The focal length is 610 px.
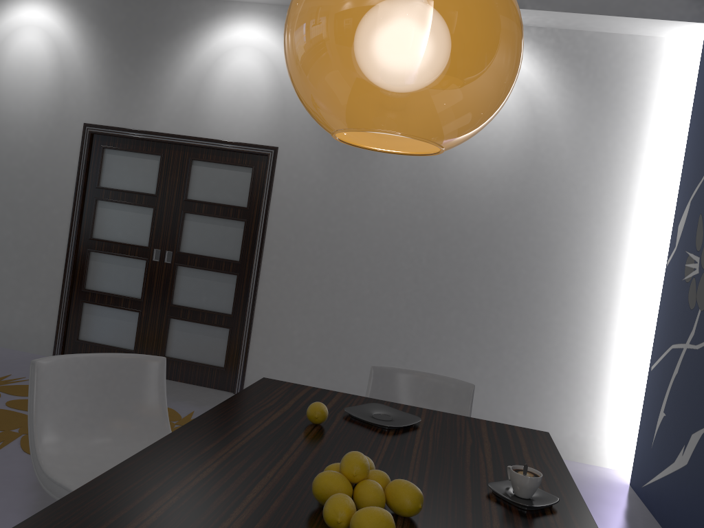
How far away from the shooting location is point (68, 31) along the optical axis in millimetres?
5287

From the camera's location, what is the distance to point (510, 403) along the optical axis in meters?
4.66

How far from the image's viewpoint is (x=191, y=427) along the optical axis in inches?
68.6

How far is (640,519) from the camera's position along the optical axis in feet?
11.9

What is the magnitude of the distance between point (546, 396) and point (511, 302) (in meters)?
0.76

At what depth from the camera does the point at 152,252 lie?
519 centimetres

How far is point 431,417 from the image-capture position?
2.23 meters

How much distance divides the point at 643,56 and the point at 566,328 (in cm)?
208

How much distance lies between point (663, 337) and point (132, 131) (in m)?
4.39

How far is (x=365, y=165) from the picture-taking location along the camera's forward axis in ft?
15.9

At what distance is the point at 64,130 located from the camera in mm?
5301

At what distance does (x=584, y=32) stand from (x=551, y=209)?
1.33 metres

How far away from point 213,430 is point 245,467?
272 millimetres

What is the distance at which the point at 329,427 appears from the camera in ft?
6.33

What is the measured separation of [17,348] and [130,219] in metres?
1.55

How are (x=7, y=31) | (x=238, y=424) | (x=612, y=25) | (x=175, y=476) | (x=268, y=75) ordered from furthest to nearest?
(x=7, y=31) > (x=268, y=75) > (x=612, y=25) > (x=238, y=424) > (x=175, y=476)

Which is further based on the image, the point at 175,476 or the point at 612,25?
the point at 612,25

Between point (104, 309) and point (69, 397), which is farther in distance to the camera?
point (104, 309)

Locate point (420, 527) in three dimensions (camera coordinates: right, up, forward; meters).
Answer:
(0.15, -0.57, 1.32)

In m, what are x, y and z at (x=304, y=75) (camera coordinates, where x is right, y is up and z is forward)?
(-0.07, 0.26, 0.85)

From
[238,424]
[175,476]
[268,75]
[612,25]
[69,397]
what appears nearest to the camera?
[175,476]

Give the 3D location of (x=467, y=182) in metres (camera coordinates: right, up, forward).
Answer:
(0.89, 0.63, 4.71)

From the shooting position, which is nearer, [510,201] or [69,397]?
[69,397]
